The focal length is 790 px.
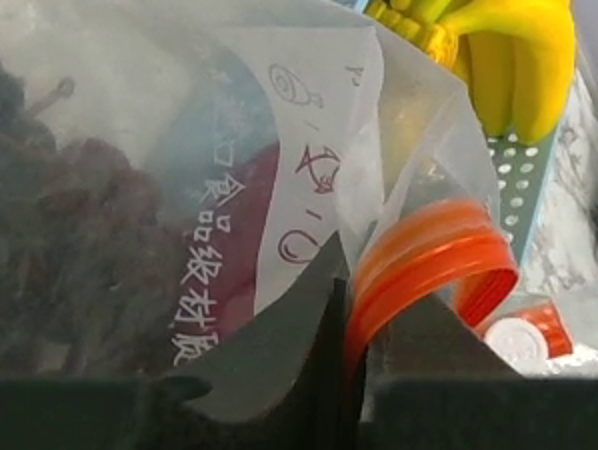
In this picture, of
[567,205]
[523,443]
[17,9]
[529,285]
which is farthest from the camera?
[567,205]

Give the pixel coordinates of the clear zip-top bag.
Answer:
(139, 35)

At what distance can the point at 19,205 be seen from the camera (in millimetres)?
272

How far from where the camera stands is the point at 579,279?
78.2cm

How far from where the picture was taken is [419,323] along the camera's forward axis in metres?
0.10

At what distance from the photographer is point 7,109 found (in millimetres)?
291

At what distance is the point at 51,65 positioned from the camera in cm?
29.8

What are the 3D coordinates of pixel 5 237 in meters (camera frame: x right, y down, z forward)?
(-0.094, 0.003, 0.269)

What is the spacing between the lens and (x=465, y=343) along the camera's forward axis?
0.09m

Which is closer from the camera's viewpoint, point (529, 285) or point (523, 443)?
point (523, 443)

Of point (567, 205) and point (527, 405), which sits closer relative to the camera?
point (527, 405)

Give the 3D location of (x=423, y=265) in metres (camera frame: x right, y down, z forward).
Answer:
(0.017, 0.006, 0.110)

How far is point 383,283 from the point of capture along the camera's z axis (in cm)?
10.7

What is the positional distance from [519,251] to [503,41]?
5.01 inches

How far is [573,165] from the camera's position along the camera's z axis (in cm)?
78.1

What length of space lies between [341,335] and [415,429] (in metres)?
0.07

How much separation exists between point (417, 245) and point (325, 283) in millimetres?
14

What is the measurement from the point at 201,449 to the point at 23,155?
10.12 inches
